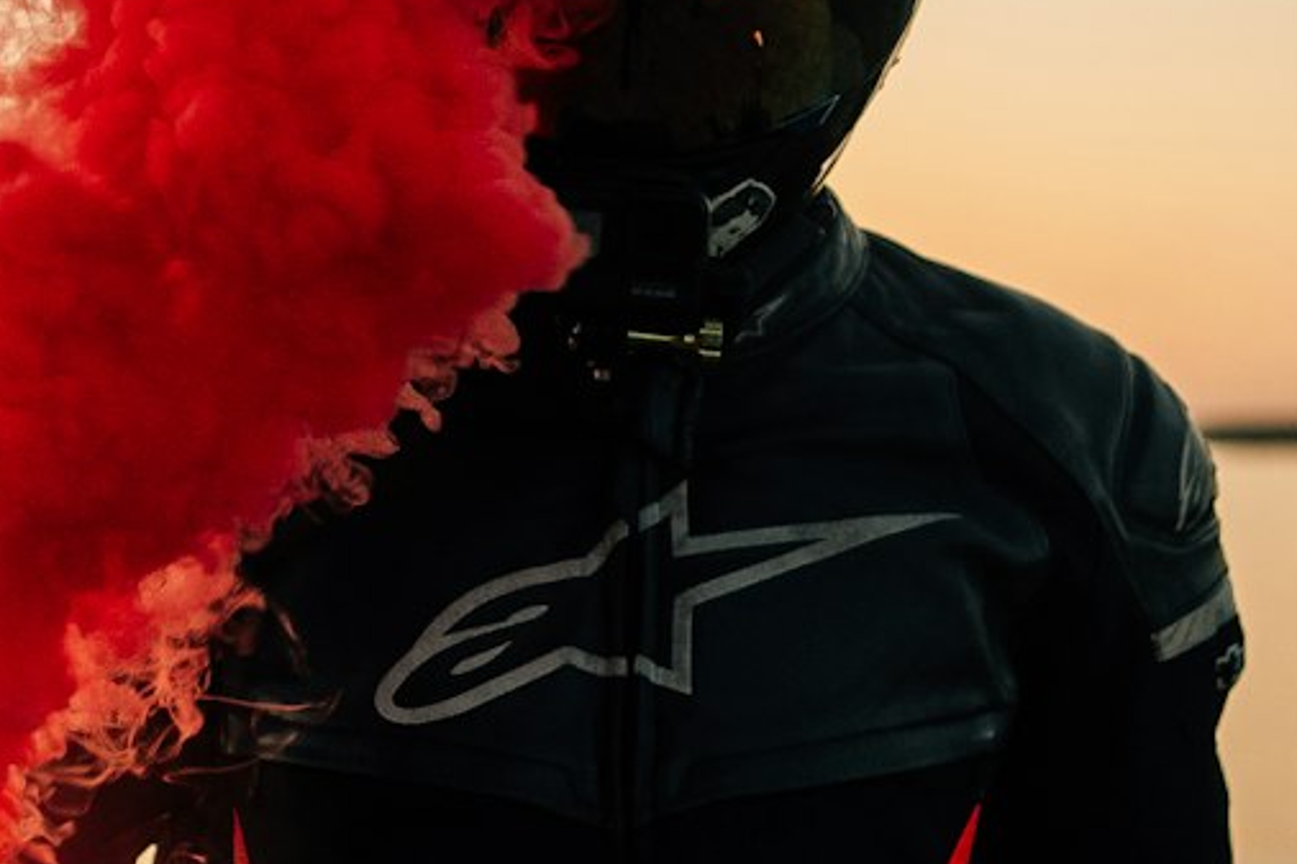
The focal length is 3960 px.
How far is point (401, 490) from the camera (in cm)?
153.7
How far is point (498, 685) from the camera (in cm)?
149.7
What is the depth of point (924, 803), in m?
1.51
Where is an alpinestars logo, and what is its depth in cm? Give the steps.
Position in the image: (570, 606)
Endpoints: (378, 690), (941, 516)
Apparent span = √((941 − 378)² + (690 − 516)²) = 589 px
True span ≈ 22.4 cm
Depth = focal length × true span / apparent span = 3960 × 22.4 / 589 = 150.6 cm
